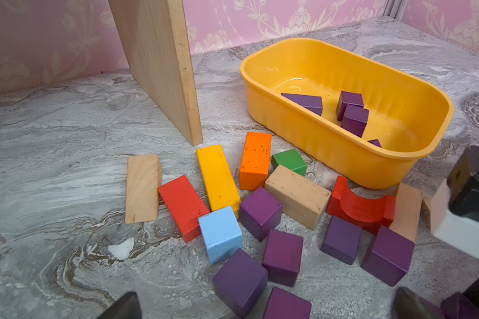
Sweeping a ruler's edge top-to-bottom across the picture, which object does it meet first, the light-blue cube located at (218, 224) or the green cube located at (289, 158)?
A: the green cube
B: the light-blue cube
A
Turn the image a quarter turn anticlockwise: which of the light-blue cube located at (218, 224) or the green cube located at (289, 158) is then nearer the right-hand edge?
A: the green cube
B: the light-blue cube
B
